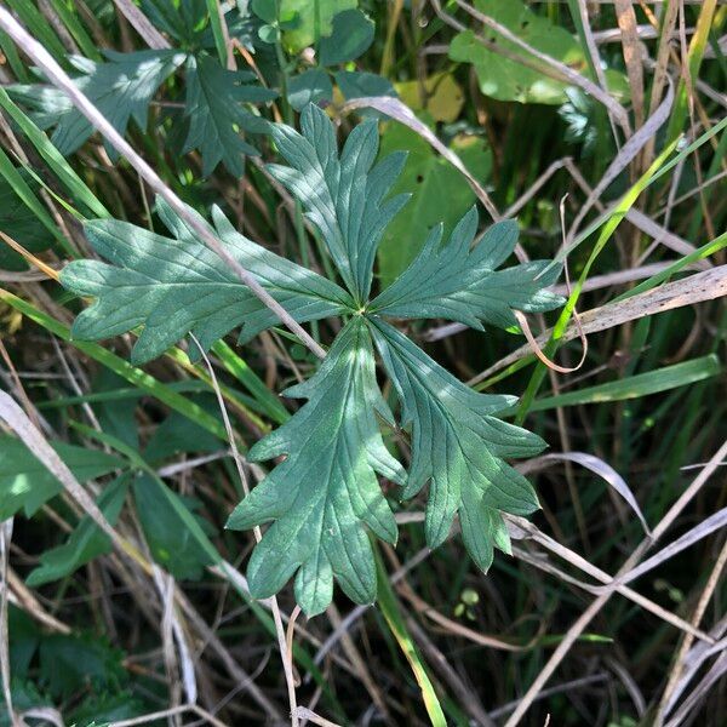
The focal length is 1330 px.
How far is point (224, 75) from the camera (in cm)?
23.1
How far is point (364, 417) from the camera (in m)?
0.203
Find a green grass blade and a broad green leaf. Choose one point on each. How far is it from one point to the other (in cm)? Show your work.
Green grass blade: at (585, 272), depth ≈ 20.9 cm
Broad green leaf: at (325, 484), depth ≈ 19.9 cm
Gap across the image ≈ 5.2 cm
Depth gap = 20.9 − 19.9 = 1.0 cm
Distance = √(gap across the image² + depth gap²) = √(5.2² + 1.0²) = 5.3 cm
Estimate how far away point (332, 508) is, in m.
0.198
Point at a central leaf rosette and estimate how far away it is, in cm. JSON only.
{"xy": [345, 378], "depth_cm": 20.5}
